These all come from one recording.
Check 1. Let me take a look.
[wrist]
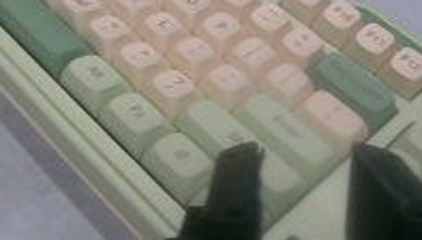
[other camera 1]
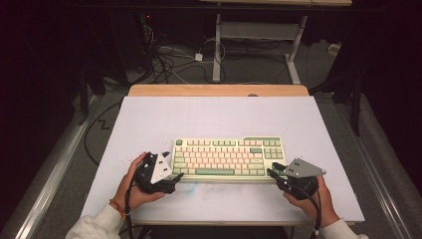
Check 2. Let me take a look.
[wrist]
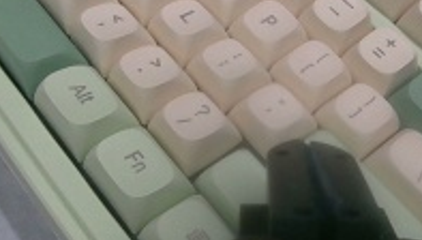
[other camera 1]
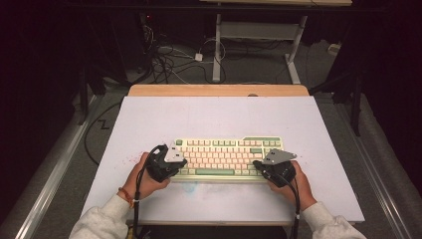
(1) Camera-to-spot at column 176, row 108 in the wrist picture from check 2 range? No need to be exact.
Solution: The depth is 118 mm.
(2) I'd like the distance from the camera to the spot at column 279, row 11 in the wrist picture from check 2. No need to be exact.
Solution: Approximately 139 mm.
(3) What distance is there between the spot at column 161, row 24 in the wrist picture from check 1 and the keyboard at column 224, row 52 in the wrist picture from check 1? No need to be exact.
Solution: Roughly 27 mm.
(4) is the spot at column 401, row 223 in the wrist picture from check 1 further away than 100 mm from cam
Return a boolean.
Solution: False
